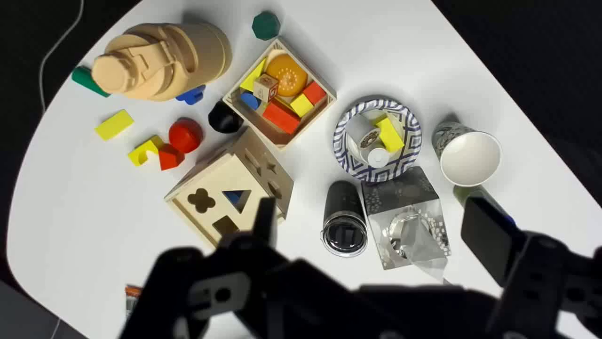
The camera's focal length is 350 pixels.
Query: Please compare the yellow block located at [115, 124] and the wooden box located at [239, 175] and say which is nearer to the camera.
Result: the wooden box
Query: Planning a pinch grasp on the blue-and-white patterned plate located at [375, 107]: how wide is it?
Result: 14.8 centimetres
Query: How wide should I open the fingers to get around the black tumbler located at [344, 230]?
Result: 6.5 centimetres
